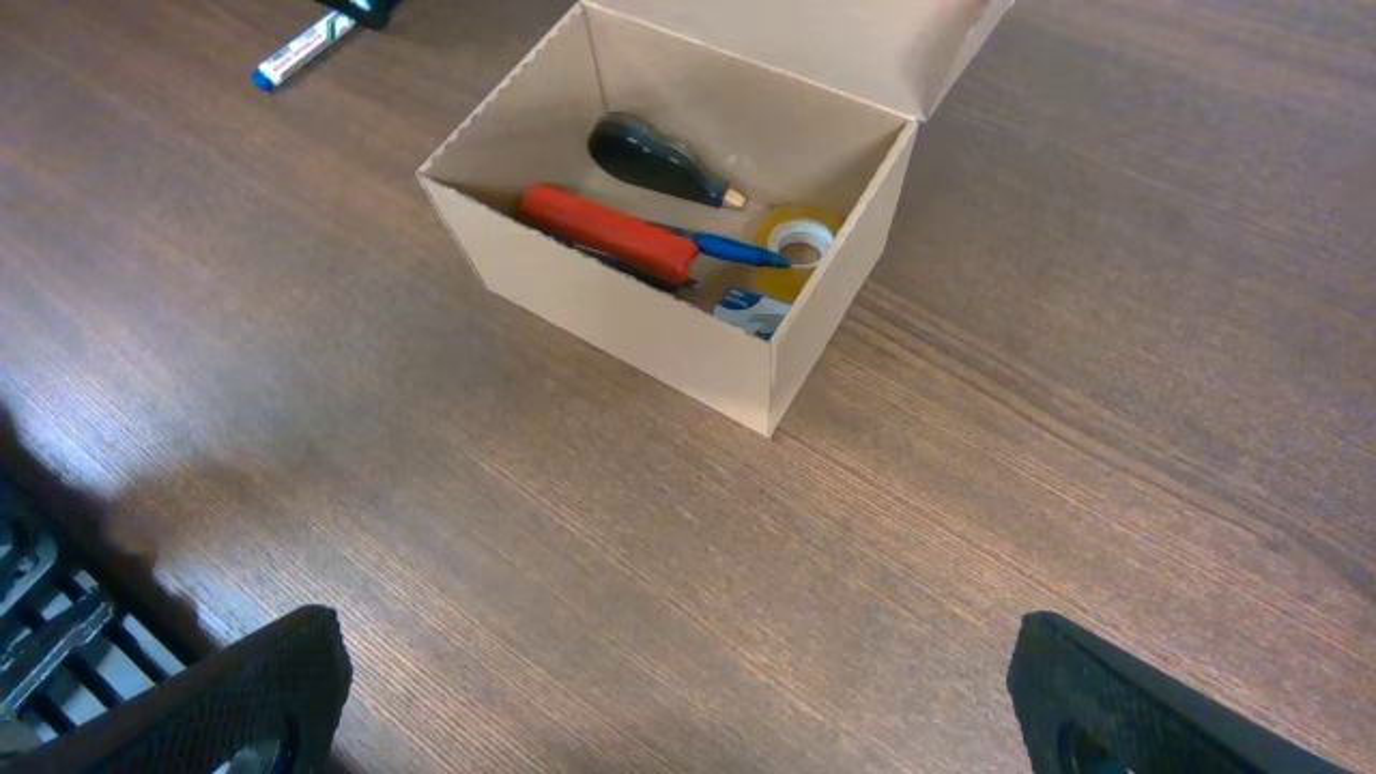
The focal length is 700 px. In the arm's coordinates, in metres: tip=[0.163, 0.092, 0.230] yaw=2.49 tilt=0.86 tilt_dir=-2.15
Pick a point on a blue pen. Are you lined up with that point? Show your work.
Blue pen: at (734, 250)
Spot straight below the gripper: (726, 687)
Gap right in the picture ≈ 0.008 m
Gap up in the picture ≈ 0.216 m
Picture right, in the arm's axes = (cos(yaw), sin(yaw)) = (cos(2.49), sin(2.49)) = (-0.795, 0.606)
Picture up, in the arm's axes = (-sin(yaw), cos(yaw)) = (-0.606, -0.795)
Move = gap right × picture right + gap up × picture up = 0.008 × (-0.795, 0.606) + 0.216 × (-0.606, -0.795) = (-0.137, -0.167) m
Target = tip + move = (0.163, 0.092) + (-0.137, -0.167) = (0.026, -0.075) m
Distance to move = √((-0.137)² + (-0.167)²) = 0.216 m
Lined up (within 0.02 m)? 0.216 ≥ 0.02, so no
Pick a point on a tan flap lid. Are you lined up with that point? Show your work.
Tan flap lid: at (886, 50)
Spot straight below the gripper: (726, 687)
Gap right in the picture ≈ 0.085 m
Gap up in the picture ≈ 0.285 m
Picture right, in the arm's axes = (cos(yaw), sin(yaw)) = (cos(2.49), sin(2.49)) = (-0.795, 0.606)
Picture up, in the arm's axes = (-sin(yaw), cos(yaw)) = (-0.606, -0.795)
Move = gap right × picture right + gap up × picture up = 0.085 × (-0.795, 0.606) + 0.285 × (-0.606, -0.795) = (-0.240, -0.175) m
Target = tip + move = (0.163, 0.092) + (-0.240, -0.175) = (-0.077, -0.083) m
Distance to move = √((-0.240)² + (-0.175)²) = 0.297 m
Lined up (within 0.02 m)? 0.297 ≥ 0.02, so no
